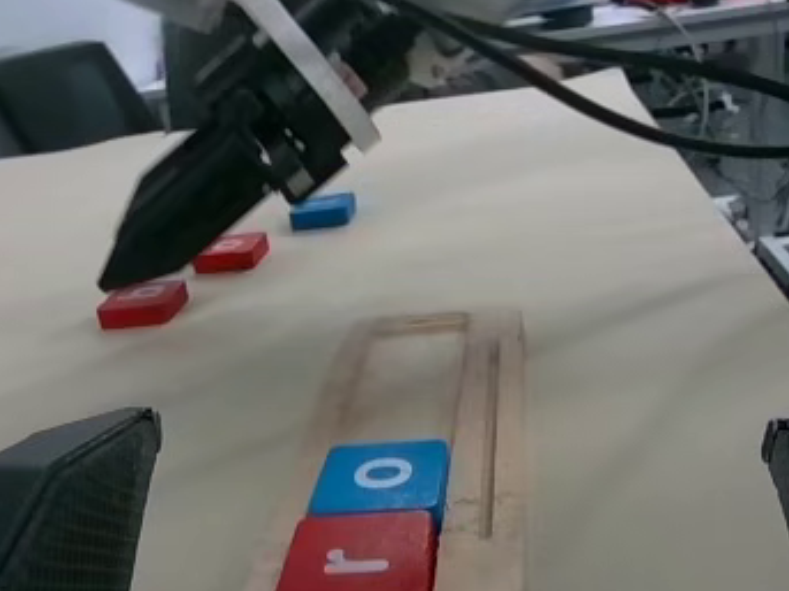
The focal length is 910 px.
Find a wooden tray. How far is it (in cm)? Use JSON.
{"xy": [412, 373], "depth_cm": 27.3}
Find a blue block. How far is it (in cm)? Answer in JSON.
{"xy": [378, 477], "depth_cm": 21.4}
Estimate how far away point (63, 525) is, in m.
0.074
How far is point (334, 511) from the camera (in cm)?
20.4
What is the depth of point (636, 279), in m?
0.323
